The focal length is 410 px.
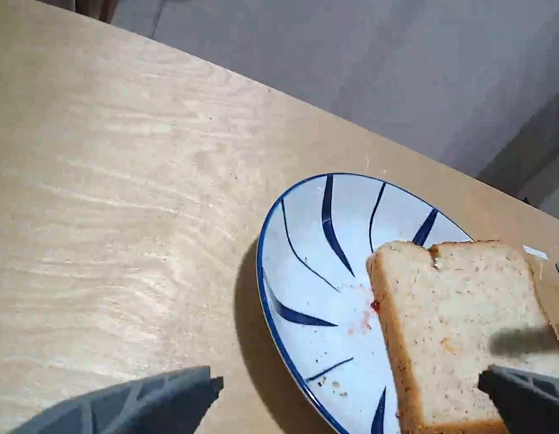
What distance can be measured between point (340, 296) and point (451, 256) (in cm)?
8.7

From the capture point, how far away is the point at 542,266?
40.4cm

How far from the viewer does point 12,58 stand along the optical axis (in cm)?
27.0

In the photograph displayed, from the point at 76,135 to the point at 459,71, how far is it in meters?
1.587

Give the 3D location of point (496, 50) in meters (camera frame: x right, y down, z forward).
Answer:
(0.810, -0.656, 1.447)

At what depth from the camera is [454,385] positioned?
19.9cm

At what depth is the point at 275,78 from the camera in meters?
1.746

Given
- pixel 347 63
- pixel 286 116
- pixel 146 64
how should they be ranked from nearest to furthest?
1. pixel 146 64
2. pixel 286 116
3. pixel 347 63

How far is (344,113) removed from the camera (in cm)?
171.1

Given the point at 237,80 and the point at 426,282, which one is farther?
the point at 237,80

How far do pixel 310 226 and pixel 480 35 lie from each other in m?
1.519

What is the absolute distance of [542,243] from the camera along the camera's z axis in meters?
0.444

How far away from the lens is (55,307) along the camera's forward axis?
0.177 meters

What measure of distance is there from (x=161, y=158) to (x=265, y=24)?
1.492 m

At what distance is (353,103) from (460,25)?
1.619ft

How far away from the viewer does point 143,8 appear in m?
1.360

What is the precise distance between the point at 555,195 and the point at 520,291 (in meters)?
2.221

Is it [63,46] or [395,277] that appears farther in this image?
[63,46]

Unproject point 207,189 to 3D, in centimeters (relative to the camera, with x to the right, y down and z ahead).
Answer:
(-4.6, -1.8, 26.5)

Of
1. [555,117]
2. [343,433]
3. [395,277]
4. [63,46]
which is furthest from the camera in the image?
[555,117]

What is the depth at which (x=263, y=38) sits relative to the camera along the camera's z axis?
162.5cm

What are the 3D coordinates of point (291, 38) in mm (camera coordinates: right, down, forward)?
(34, -700, 1628)

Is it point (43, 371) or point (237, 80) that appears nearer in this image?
point (43, 371)
